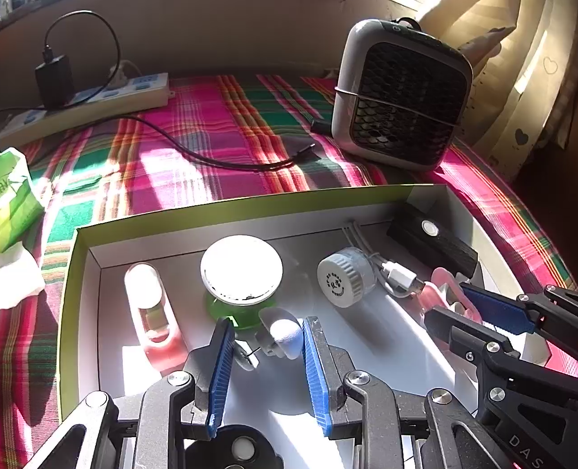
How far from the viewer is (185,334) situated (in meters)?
0.119

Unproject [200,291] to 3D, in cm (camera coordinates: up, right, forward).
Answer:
(-2.9, -4.5, 13.5)

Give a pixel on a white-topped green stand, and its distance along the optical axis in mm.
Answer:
[241,269], 112 mm

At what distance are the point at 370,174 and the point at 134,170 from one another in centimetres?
19.8

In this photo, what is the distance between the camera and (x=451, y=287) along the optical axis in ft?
0.472

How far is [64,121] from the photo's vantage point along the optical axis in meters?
0.233

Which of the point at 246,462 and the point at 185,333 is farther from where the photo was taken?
the point at 185,333

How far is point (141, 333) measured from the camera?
96mm

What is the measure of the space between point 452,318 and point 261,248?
10.2 centimetres

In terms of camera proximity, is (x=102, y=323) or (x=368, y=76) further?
(x=368, y=76)

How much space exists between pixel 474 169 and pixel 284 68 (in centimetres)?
36.5

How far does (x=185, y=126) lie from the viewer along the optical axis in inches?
9.75

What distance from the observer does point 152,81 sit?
0.919 ft

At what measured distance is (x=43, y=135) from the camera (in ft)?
0.745

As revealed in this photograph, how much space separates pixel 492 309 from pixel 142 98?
0.379m

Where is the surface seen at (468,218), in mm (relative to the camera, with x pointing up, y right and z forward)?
(14, 128, 168)

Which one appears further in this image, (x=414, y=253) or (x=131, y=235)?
(x=414, y=253)

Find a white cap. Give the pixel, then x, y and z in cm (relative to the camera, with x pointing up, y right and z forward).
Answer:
(341, 276), at (-2.0, 2.5, 12.8)

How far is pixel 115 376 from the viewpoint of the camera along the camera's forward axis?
0.097 metres
